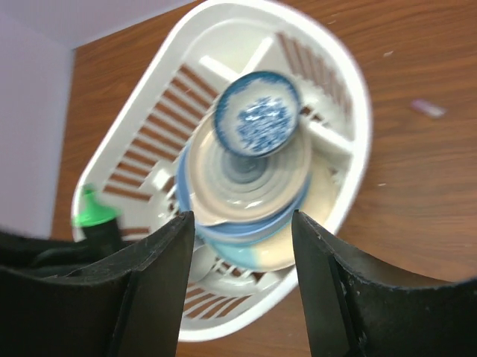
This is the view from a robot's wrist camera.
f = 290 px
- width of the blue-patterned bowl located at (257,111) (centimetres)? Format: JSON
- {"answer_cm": 11.6}
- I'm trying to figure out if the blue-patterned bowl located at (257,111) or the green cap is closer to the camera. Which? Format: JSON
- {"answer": "green cap"}
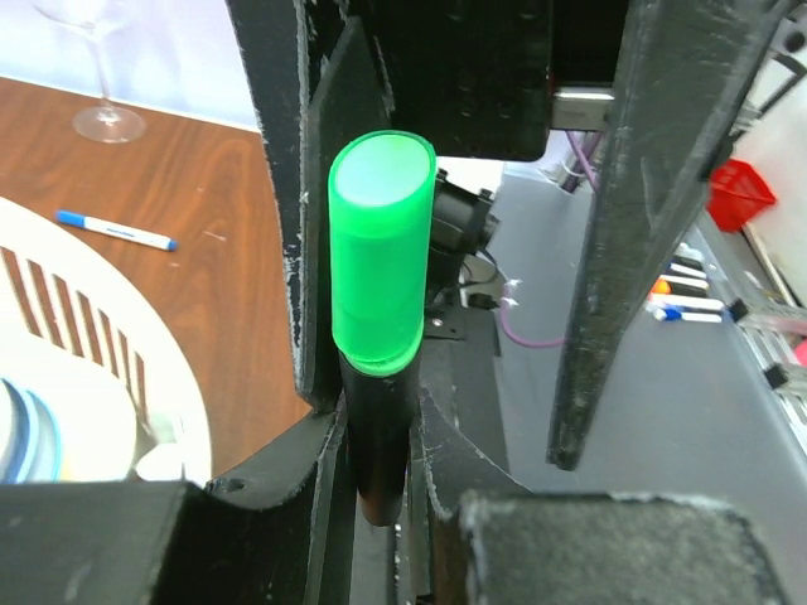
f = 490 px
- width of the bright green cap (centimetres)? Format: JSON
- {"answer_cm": 1.5}
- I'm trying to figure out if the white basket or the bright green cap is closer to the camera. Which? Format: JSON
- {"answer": "bright green cap"}
